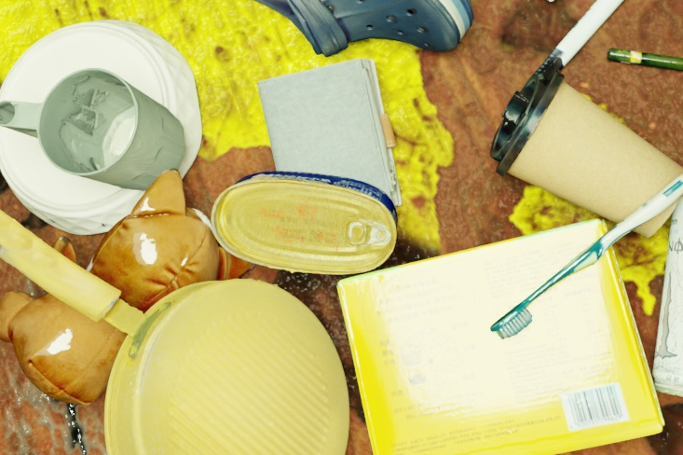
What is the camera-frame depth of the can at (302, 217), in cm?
69.4
